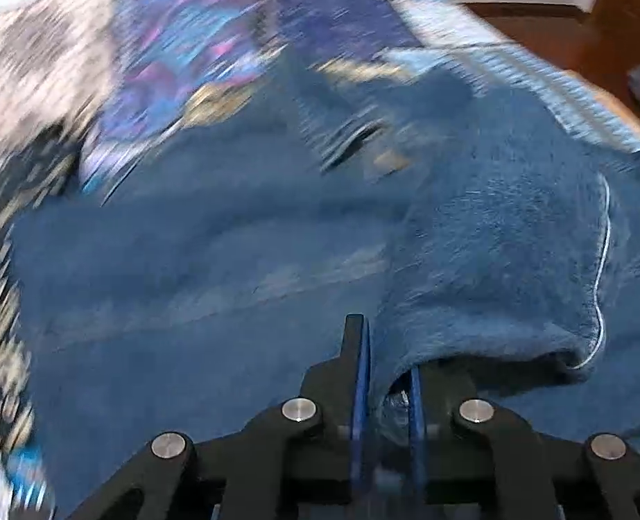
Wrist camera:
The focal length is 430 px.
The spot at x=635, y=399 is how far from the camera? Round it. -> About 7 inches.
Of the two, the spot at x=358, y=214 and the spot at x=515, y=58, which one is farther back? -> The spot at x=515, y=58.
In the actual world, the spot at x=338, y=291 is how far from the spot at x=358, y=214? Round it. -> About 2 inches.
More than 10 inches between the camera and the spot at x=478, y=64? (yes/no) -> Yes.
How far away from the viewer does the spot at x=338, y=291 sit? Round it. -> About 9 inches.
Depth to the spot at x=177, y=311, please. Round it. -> About 9 inches.
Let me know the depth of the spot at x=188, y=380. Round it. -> About 8 inches.
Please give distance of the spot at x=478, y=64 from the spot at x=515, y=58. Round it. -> About 2 inches.
